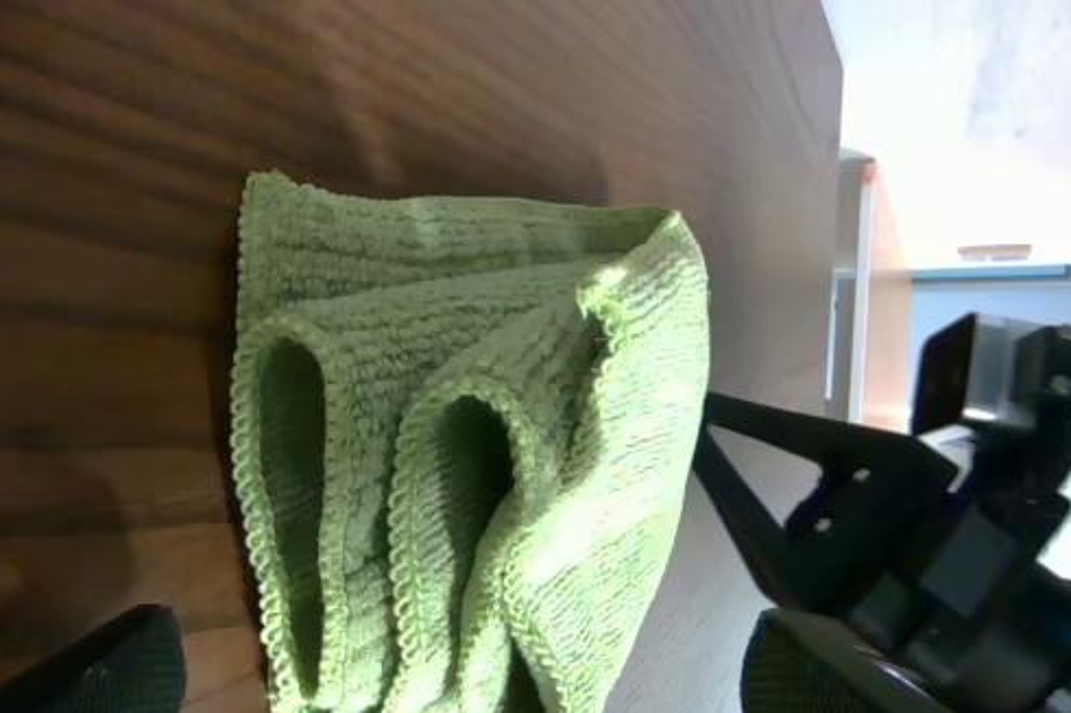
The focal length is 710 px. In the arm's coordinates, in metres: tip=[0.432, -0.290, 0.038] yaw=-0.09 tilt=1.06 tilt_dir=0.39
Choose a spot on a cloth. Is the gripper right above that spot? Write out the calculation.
Cloth: pixel (474, 356)
Where the gripper would land: (215, 581)
Gap right in the picture ≈ 0.018 m
Gap up in the picture ≈ 0.039 m
Picture right, in the arm's axes = (cos(yaw), sin(yaw)) = (cos(-0.09), sin(-0.09)) = (0.996, -0.090)
Picture up, in the arm's axes = (-sin(yaw), cos(yaw)) = (0.090, 0.996)
Move = gap right * picture right + gap up * picture up = 0.018 * (0.996, -0.090) + 0.039 * (0.090, 0.996) = (0.021, 0.037) m
Target = tip + move = (0.432, -0.290) + (0.021, 0.037) = (0.453, -0.253) m
Length of the move = sqrt(0.021^2 + 0.037^2) = 0.043 m
Lined up (within 0.02 m)? 0.043 >= 0.02, so no
